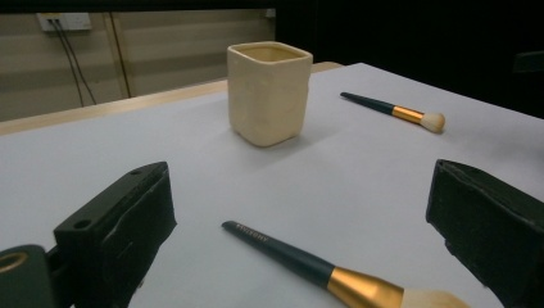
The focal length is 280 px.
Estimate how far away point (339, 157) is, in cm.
34.7
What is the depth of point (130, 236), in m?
0.07
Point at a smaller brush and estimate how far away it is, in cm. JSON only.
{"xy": [398, 112], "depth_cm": 44.7}
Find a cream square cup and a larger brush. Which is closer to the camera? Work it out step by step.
Cream square cup: at (268, 93), depth ≈ 30.2 cm
Larger brush: at (321, 268), depth ≈ 19.7 cm
Depths: 19.7 < 30.2
Answer: larger brush
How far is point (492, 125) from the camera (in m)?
0.46
